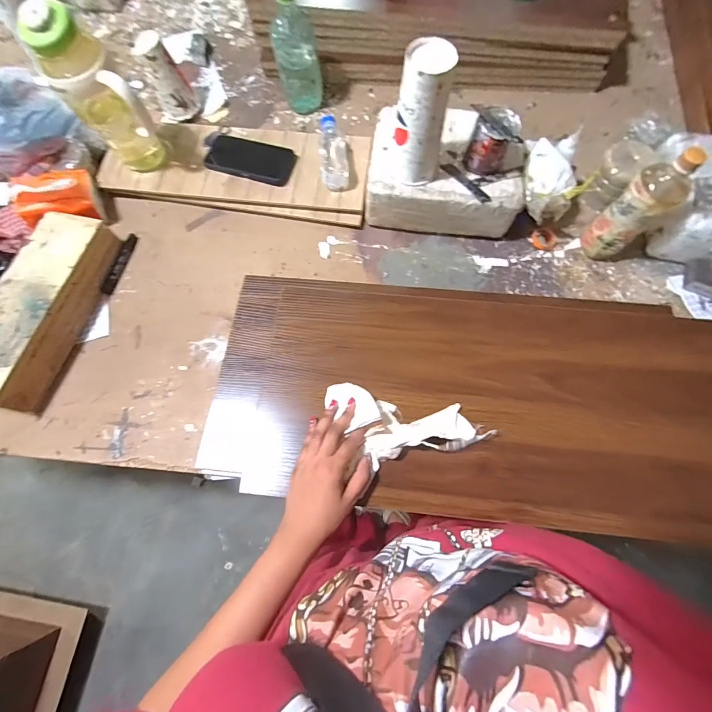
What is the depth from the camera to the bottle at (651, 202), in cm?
55.8
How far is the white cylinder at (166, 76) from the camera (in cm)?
70.5
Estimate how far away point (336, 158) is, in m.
0.652
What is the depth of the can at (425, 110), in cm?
51.2
